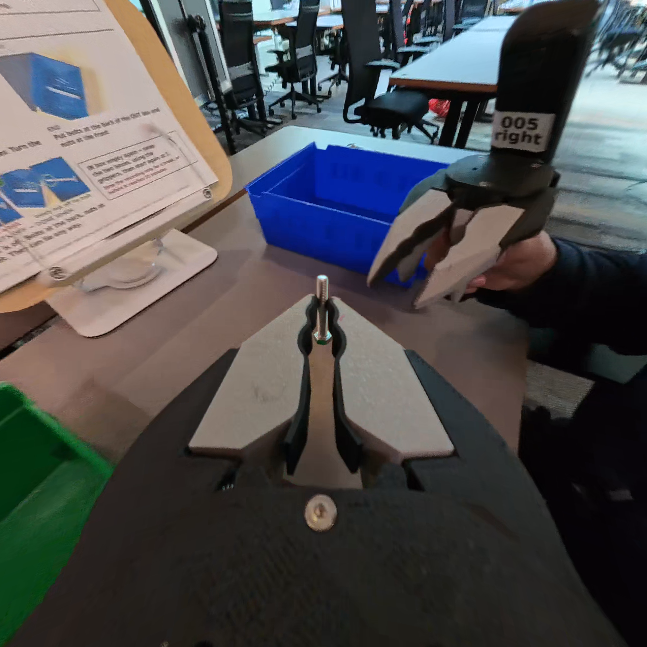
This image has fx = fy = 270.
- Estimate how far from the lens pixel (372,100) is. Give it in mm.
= 2009
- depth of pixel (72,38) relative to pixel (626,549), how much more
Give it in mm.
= 43
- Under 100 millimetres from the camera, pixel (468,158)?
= no
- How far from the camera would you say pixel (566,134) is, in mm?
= 2862
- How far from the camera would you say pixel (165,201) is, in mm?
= 337
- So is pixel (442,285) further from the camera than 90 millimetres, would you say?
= yes
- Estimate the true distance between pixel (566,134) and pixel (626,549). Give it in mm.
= 4119
